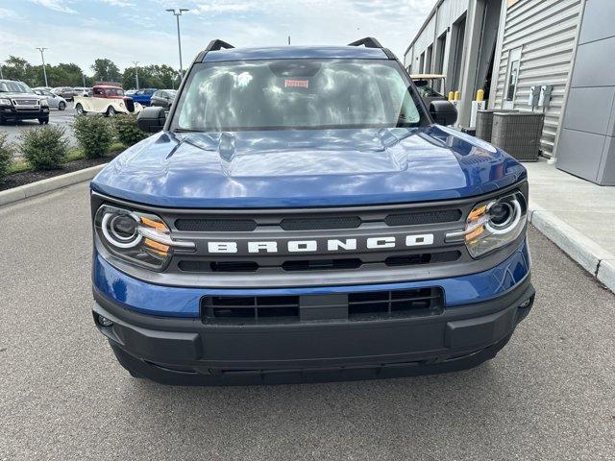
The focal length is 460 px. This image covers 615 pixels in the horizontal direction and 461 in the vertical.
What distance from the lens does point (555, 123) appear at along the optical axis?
9297 mm

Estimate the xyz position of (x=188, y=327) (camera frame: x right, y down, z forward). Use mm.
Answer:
(-450, 370, 1742)

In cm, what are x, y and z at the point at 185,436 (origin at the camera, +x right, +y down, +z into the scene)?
(-58, 98, 218)

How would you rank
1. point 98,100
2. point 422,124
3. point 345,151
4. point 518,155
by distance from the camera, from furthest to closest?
point 98,100 → point 518,155 → point 422,124 → point 345,151

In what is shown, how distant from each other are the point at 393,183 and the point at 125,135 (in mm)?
11391

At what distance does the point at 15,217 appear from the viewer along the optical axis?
616 cm

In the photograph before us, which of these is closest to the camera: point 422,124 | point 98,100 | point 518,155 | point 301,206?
point 301,206

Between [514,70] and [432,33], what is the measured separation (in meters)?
22.0

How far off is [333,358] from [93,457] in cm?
121

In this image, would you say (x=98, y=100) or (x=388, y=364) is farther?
(x=98, y=100)

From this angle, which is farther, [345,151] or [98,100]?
[98,100]

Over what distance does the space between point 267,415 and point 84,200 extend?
5.94 metres

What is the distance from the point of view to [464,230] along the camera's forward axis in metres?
1.81

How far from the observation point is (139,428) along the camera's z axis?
2.23 meters

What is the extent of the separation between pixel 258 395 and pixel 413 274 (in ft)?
3.91

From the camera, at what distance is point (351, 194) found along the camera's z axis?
5.70ft

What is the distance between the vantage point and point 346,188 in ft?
5.76

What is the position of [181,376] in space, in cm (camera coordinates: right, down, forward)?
(-54, 62, 195)

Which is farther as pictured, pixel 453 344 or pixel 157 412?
pixel 157 412

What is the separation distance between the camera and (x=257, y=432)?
2195 millimetres

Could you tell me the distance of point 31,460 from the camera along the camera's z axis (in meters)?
2.04

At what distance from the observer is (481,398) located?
241cm

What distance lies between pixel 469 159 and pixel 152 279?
1.43 metres
